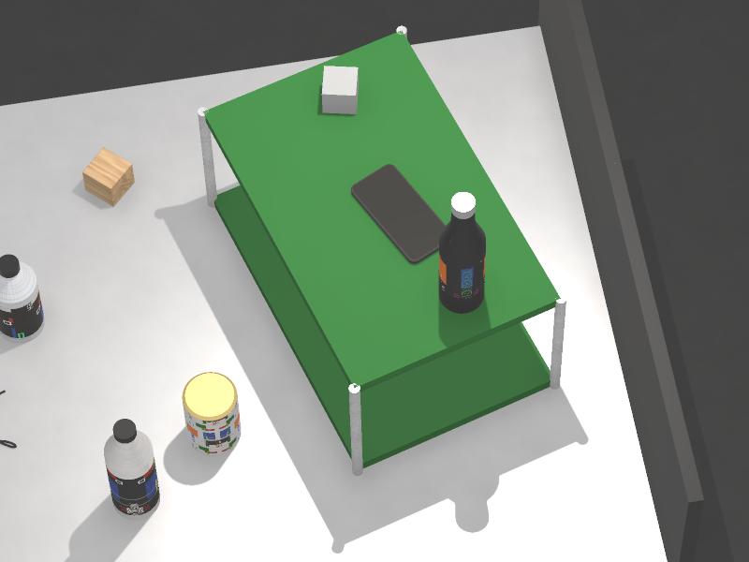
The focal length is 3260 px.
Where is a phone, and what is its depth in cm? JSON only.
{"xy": [400, 213], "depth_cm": 433.2}
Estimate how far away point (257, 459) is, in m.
4.427
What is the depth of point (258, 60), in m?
5.707
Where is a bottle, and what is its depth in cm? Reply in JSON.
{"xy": [131, 471], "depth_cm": 426.0}
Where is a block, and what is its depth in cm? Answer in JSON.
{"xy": [340, 90], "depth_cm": 438.6}
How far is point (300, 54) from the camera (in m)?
5.712
